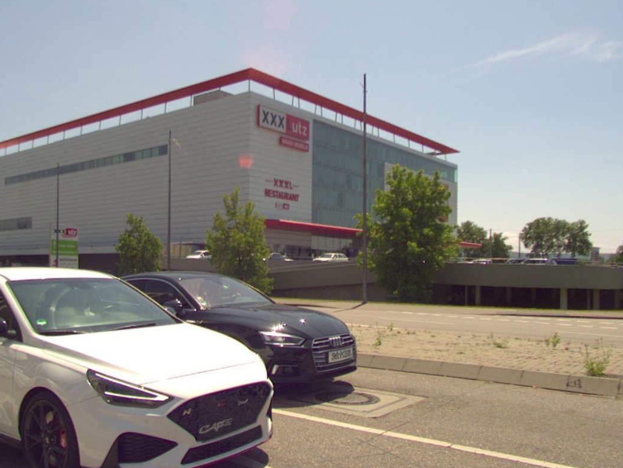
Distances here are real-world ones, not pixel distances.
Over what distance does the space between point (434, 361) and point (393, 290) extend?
28142mm

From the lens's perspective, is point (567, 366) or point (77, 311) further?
point (567, 366)

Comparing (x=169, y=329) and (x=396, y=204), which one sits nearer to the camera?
(x=169, y=329)

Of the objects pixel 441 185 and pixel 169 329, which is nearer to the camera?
pixel 169 329

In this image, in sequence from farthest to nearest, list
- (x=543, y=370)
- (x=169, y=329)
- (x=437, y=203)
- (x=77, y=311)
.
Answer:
(x=437, y=203) → (x=543, y=370) → (x=77, y=311) → (x=169, y=329)

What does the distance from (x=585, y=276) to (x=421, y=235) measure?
388 inches

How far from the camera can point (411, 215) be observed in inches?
1332

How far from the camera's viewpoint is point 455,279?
36883mm

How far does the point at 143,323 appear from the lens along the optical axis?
494 cm

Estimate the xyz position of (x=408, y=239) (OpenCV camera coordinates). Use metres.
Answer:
(5.24, 0.32, 34.31)

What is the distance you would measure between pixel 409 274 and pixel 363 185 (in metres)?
6.23

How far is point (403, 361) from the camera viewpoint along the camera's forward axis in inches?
335

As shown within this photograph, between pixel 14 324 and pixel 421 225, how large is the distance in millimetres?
32622

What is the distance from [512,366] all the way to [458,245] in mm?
27100

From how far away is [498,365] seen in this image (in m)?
8.01

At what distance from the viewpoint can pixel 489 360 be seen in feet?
28.0

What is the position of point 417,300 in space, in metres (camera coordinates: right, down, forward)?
(5.98, 3.74, 35.50)

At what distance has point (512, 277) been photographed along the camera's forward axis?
117ft

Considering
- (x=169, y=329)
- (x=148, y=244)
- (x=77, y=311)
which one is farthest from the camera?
(x=148, y=244)

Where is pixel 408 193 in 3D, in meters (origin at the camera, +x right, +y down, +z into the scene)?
(5.56, -2.32, 36.44)

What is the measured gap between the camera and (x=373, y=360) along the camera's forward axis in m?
8.78

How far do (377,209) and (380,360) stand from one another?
27.7 metres

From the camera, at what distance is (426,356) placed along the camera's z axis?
8.87 meters
